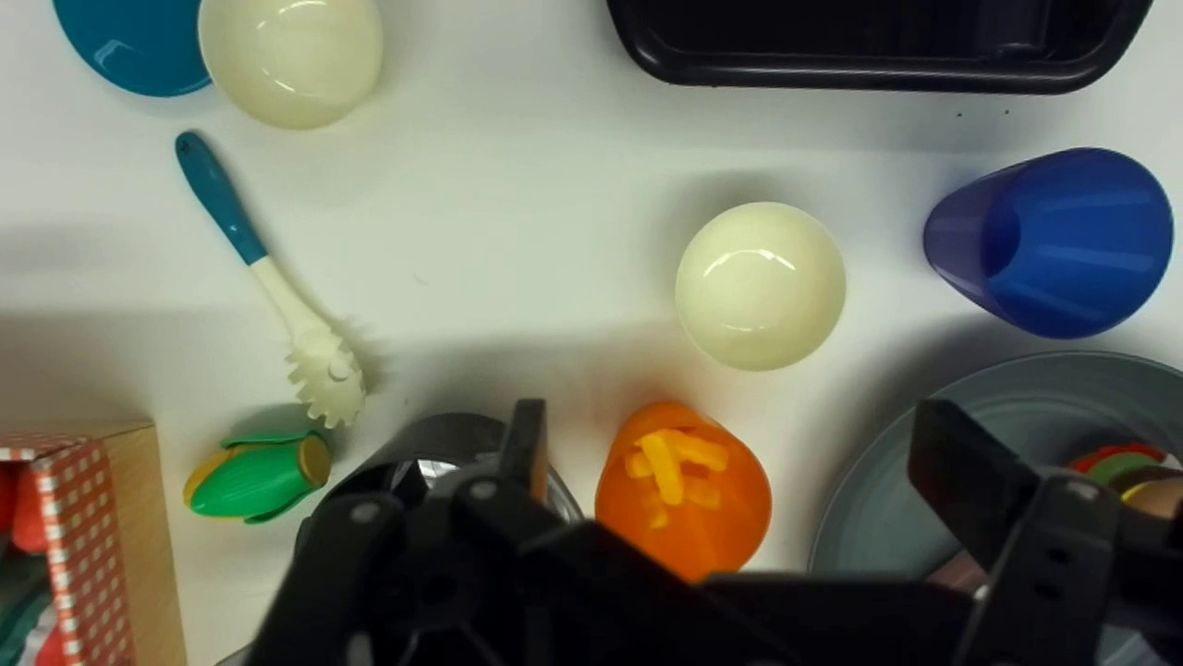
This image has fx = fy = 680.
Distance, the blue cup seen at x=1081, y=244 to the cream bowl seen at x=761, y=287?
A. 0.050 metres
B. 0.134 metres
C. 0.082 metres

B

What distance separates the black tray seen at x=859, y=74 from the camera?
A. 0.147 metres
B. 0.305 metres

B

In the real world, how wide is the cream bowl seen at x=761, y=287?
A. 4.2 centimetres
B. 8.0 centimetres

B

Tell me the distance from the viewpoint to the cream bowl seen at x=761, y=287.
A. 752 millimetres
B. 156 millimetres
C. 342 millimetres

C

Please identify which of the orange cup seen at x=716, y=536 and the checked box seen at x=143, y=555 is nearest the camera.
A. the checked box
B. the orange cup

B

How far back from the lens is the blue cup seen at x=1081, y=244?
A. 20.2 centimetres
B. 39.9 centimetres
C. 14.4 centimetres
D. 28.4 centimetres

D

